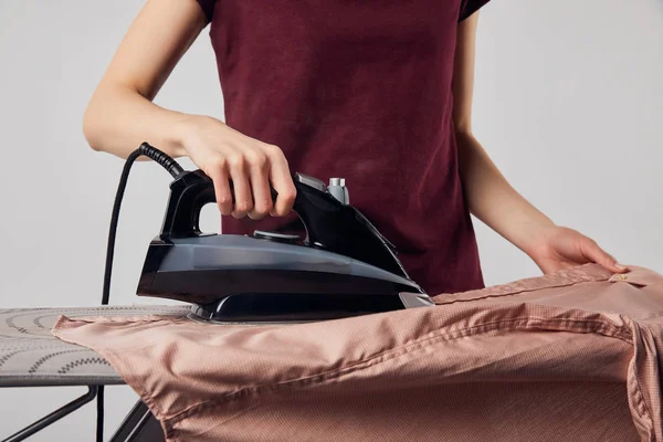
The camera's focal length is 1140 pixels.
> The black iron less wide than 9.7 inches? Write 1 for yes and 0 for no.
1
> The black iron: how long?
Around 10.6 inches
